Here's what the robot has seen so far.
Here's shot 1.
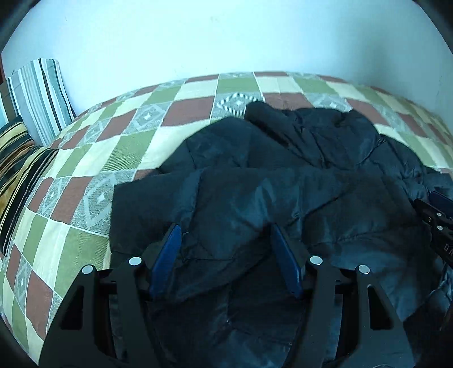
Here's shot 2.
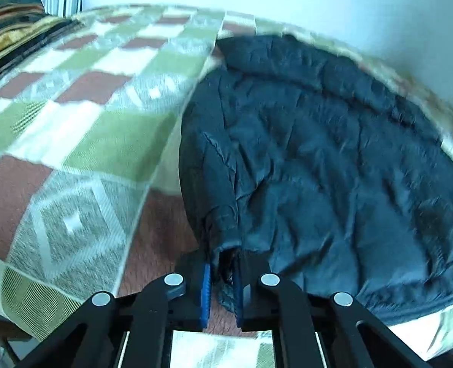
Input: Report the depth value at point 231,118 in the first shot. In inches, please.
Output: 8.2
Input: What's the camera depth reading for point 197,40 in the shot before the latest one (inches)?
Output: 16.4
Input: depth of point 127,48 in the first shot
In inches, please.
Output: 16.5
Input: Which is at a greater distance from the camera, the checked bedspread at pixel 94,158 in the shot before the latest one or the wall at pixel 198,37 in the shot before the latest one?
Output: wall
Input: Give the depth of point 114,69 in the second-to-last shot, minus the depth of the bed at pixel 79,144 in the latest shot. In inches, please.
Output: 10.4
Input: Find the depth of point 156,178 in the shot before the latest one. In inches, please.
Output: 5.8
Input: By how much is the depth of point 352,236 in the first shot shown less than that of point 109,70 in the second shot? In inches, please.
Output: 9.0
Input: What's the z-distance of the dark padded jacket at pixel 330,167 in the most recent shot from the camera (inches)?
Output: 8.3
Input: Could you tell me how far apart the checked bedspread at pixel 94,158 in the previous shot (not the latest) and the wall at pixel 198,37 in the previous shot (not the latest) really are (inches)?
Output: 18.5
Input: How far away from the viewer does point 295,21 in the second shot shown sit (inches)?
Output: 29.1
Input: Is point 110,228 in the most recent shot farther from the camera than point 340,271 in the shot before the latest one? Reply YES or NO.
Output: YES
